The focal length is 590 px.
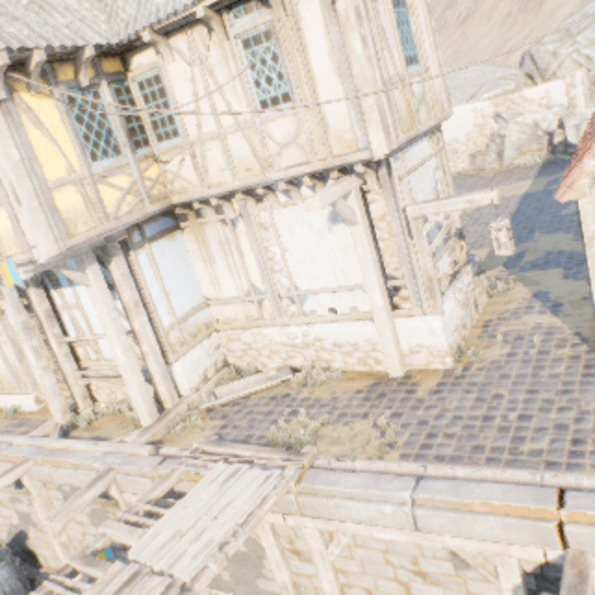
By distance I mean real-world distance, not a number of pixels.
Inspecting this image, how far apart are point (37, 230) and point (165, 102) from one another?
3.40m

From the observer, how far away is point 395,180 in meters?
9.93

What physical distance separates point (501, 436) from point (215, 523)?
4124 millimetres

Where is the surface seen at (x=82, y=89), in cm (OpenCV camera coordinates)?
(-367, -355, 1002)

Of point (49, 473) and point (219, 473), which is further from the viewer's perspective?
point (49, 473)

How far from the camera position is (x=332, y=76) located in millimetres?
9091

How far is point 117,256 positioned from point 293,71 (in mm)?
4672

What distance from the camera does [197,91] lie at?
10.3 meters

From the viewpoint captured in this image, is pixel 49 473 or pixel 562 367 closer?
pixel 562 367

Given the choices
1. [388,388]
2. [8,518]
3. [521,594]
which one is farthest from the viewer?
[8,518]

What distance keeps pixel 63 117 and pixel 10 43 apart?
55.3 inches

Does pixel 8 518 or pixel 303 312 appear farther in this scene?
pixel 8 518

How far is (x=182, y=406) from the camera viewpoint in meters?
11.9

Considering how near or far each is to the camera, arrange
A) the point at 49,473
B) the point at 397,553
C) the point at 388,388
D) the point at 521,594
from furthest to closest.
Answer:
the point at 49,473, the point at 388,388, the point at 397,553, the point at 521,594

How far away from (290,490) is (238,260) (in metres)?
5.16

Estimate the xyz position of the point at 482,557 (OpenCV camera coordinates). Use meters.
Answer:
(2.31, 3.22, 7.47)

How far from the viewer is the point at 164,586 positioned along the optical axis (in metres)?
7.17

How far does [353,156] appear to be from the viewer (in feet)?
30.9

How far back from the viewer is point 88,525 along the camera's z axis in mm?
11960

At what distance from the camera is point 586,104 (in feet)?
79.5

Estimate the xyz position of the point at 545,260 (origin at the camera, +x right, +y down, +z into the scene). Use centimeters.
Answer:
(596, -91, 1425)

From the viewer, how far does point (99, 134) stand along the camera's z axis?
10246 millimetres

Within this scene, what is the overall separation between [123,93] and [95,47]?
115 cm
